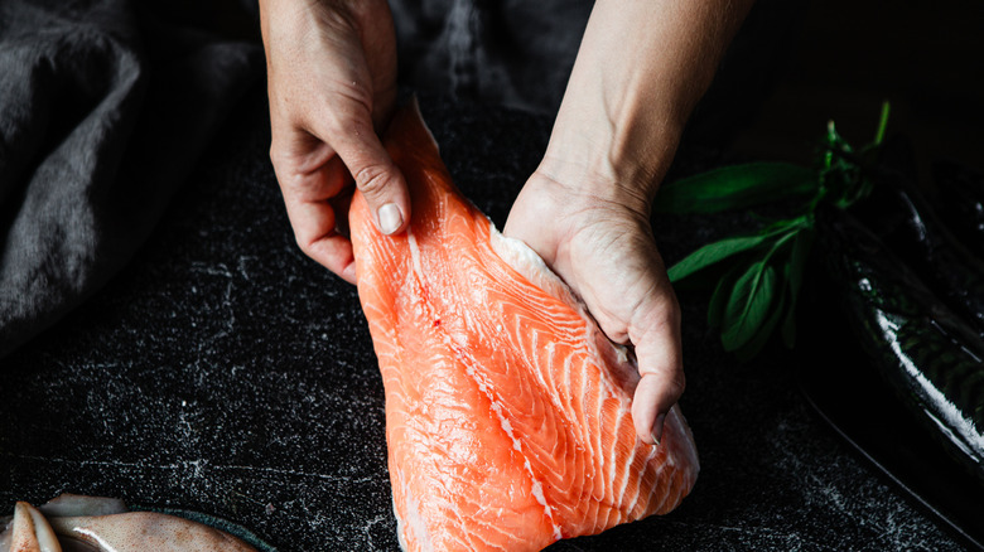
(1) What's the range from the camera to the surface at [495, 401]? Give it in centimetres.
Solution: 42.4 centimeters
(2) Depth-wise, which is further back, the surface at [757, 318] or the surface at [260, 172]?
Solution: the surface at [260, 172]
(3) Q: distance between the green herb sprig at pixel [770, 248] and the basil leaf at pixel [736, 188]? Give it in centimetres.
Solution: 3.5 centimeters
